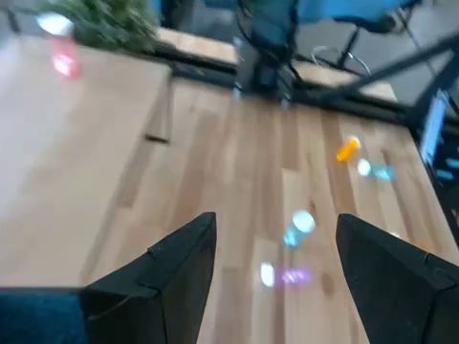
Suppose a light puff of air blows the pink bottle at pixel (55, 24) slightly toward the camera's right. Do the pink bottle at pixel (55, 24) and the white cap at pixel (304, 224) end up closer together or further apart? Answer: closer together
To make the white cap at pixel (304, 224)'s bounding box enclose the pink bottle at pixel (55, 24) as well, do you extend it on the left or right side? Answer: left
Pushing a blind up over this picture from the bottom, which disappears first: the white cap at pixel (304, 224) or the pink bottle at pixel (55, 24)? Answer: the white cap
